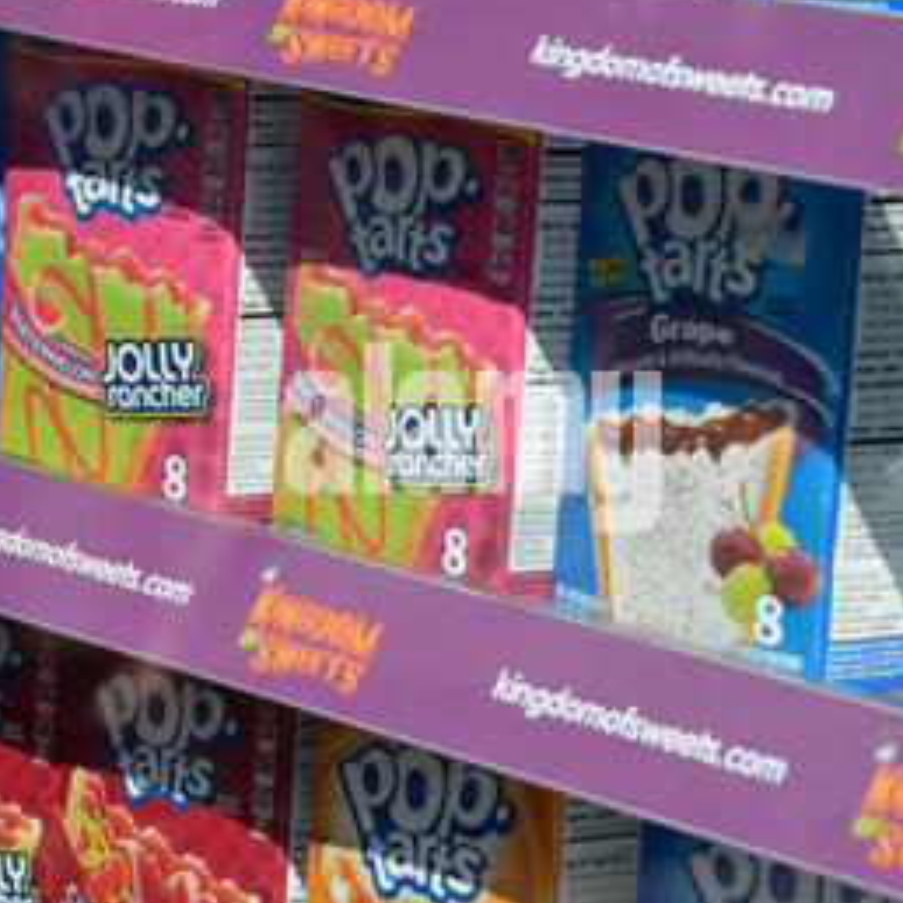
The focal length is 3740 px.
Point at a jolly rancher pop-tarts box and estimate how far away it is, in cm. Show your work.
Location: (425, 341)
Opposite edges: (418, 113), (432, 572)
Size in the image = √((432 - 418)² + (572 - 113)²) = 459 px
Physical size ≈ 18.7 cm
Distance from the camera = focal length · physical size / size in the image = 3740 · 18.7 / 459 = 152.4 cm
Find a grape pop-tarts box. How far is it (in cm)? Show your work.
Location: (708, 404)
Opposite edges: (708, 166), (708, 649)
Size in the image = 649 - 166 = 483 px
Physical size ≈ 18.7 cm
Distance from the camera = focal length · physical size / size in the image = 3740 · 18.7 / 483 = 144.8 cm
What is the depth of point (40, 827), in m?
1.72
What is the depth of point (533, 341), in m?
1.49
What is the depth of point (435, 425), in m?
1.52
